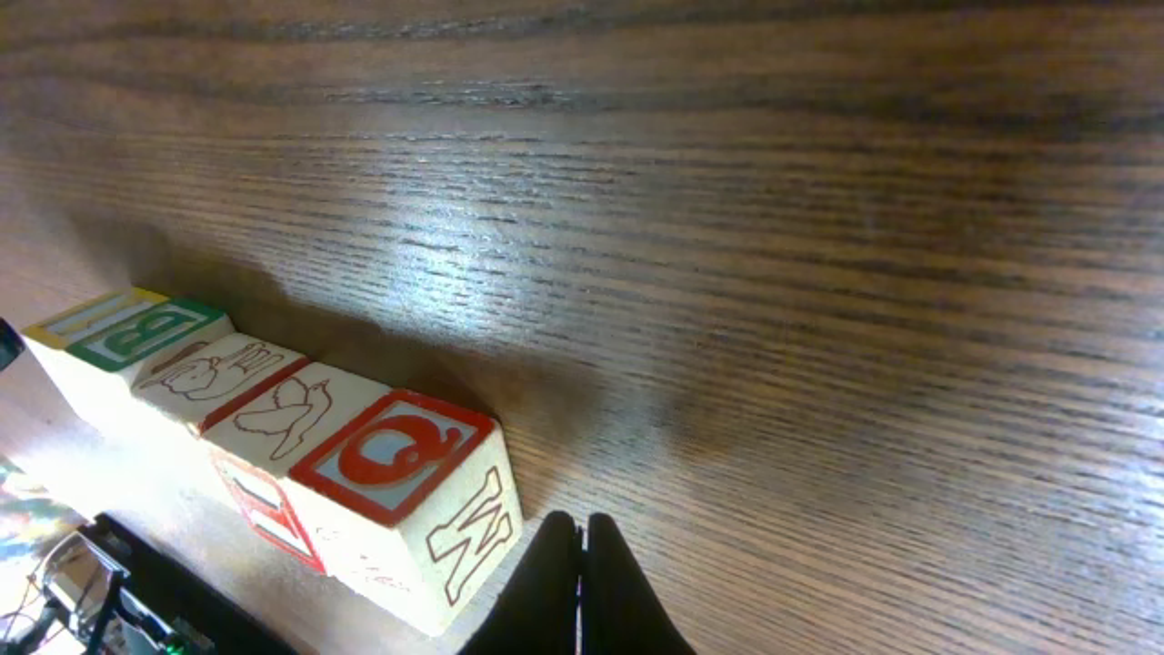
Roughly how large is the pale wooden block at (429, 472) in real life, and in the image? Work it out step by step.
Physical size ≈ 4.2 cm
Endpoints: (344, 580), (476, 414)
Size in pixels = √((476 - 344)² + (580 - 414)²) = 212 px
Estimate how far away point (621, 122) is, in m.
0.070
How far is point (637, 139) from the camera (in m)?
0.070
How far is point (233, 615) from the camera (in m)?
0.388
